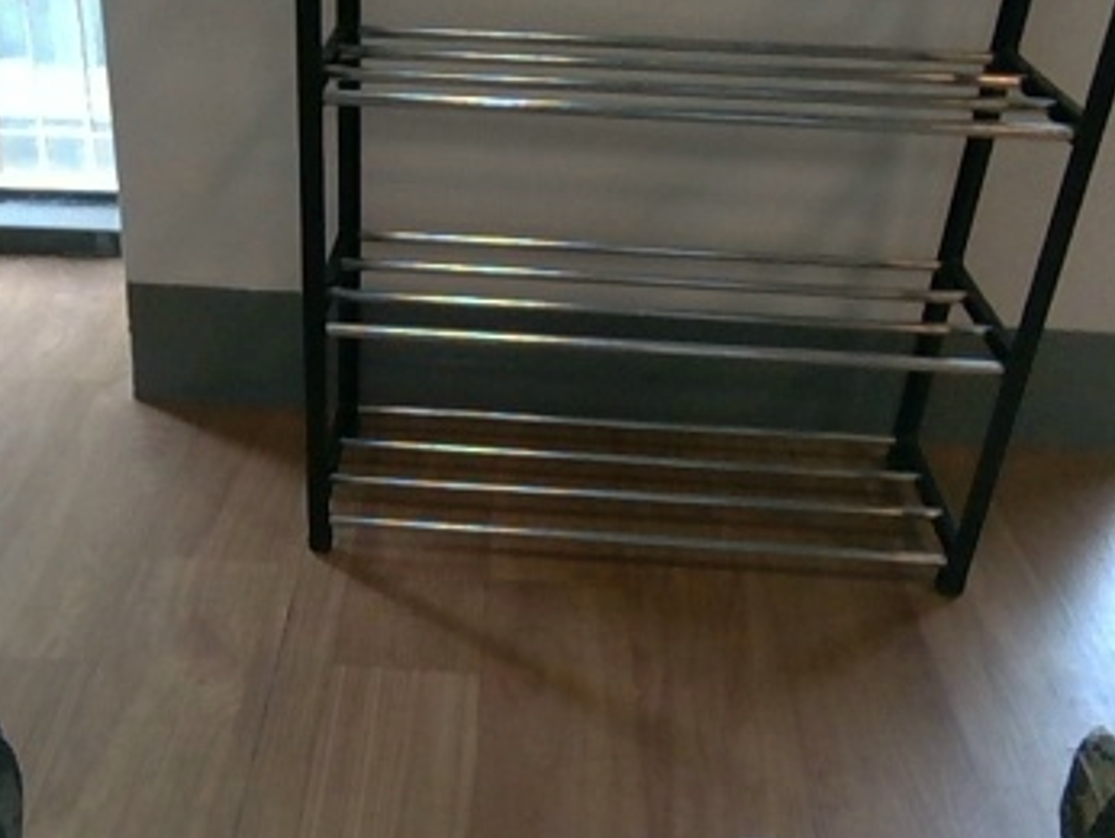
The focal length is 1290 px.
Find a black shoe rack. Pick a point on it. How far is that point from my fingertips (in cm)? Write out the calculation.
Where the fingertips would meet: at (528, 766), depth ≈ 10.2 cm
Black shoe rack: at (855, 501), depth ≈ 107.0 cm
Ahead = object depth - fingertip depth = 107.0 - 10.2 = 96.8 cm
Right of the fingertips ≈ 35.8 cm
Down from the fingertips ≈ -1.6 cm
Total distance = √(ahead² + right² + down²) = √(96.8² + 35.8² + (-1.6)²) = 103.2 cm
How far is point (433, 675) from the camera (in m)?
0.860
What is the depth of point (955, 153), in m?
1.094
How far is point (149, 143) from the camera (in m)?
1.113
